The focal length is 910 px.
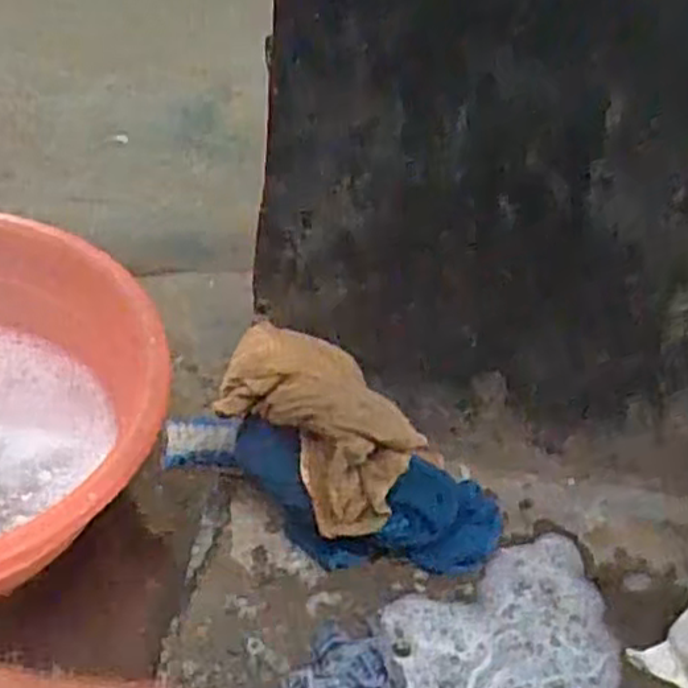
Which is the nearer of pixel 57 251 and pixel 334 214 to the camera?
pixel 334 214

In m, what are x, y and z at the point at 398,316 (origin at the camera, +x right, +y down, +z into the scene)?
(0.037, -0.018, 0.646)

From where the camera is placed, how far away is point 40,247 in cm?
87.5

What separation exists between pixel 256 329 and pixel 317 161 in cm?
13.6

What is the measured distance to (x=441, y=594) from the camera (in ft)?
2.06

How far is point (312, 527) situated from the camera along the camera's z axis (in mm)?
643

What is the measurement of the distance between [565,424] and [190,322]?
1.682 ft

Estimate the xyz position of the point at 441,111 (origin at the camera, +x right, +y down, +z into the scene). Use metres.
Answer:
(0.058, -0.141, 0.582)

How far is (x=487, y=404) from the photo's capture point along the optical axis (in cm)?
70.3

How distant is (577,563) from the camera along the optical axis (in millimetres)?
670

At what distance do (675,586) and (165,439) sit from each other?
38.8 centimetres

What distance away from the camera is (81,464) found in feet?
2.59

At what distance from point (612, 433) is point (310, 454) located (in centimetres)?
24.4

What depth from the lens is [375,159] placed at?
0.60 metres

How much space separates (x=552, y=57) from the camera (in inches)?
22.05

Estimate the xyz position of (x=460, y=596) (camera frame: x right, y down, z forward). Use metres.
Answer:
(0.080, 0.175, 0.631)

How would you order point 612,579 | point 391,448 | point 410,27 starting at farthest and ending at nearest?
point 612,579 > point 391,448 > point 410,27

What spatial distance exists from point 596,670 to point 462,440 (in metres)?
0.20

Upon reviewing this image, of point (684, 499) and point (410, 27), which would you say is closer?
point (410, 27)

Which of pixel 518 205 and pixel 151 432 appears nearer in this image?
pixel 518 205

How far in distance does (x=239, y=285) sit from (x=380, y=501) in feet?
1.73

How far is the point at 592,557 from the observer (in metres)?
0.68

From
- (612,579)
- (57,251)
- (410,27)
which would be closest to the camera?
(410,27)
